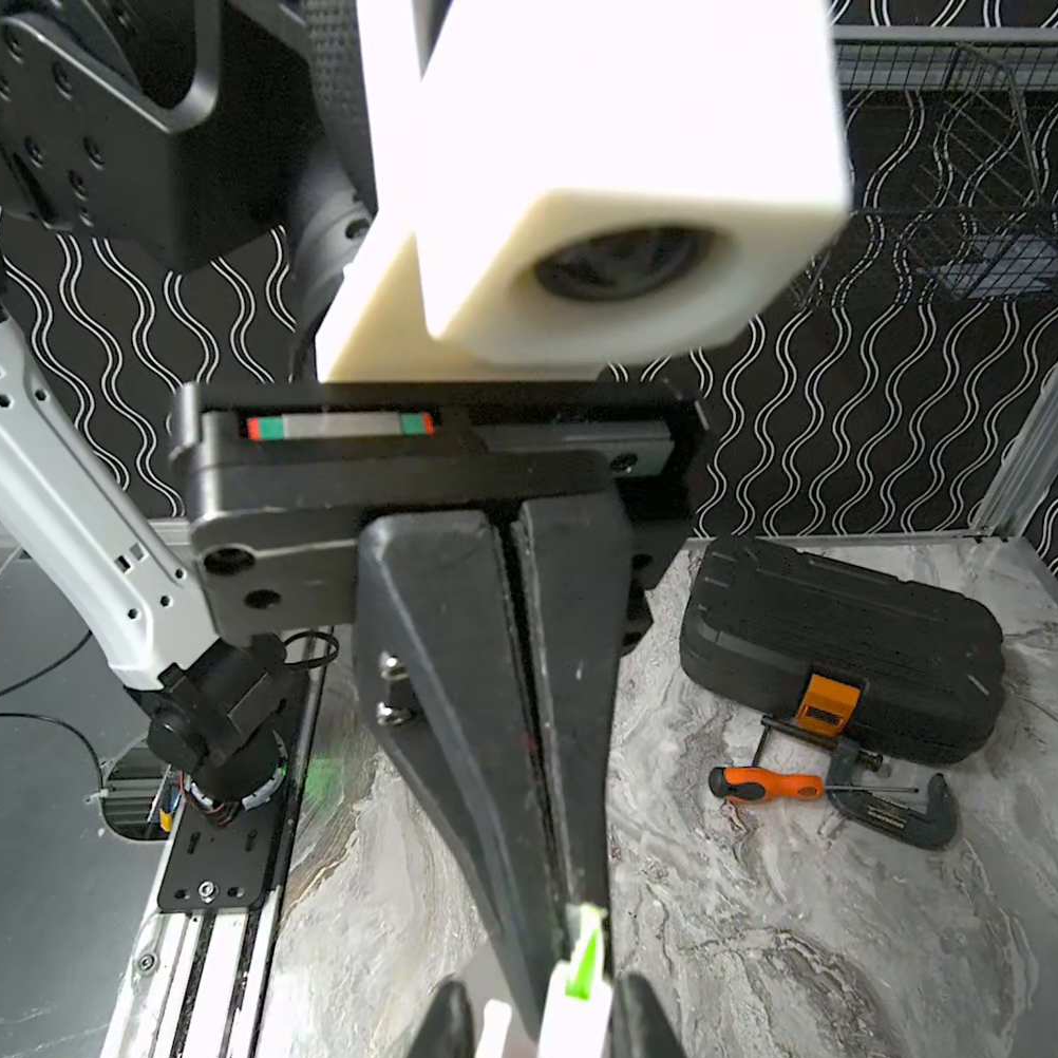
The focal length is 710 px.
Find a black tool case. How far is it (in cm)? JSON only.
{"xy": [786, 613], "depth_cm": 59.8}
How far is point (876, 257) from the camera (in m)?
0.61
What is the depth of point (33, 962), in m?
0.46
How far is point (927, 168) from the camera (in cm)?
57.5
